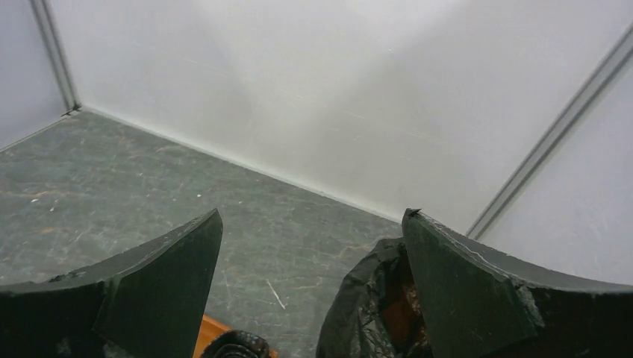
Q1. Range to the surface at (345, 229)? [meters] No need to be exact. Return JSON.
A1. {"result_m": 0.78}

Q2. Range to the surface at (331, 25)? [meters] No need to be exact. Return JSON.
A2. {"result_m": 0.64}

Q3. Range to the surface at (482, 99)? [meters] No need to be exact. Return JSON.
A3. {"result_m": 0.64}

